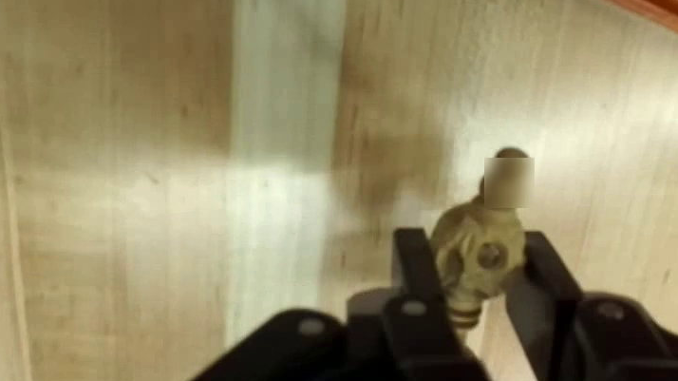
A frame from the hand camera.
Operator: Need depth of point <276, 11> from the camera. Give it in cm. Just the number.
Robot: 17
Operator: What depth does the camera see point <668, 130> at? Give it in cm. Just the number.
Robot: 19
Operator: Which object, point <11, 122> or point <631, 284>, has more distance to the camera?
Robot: point <631, 284>
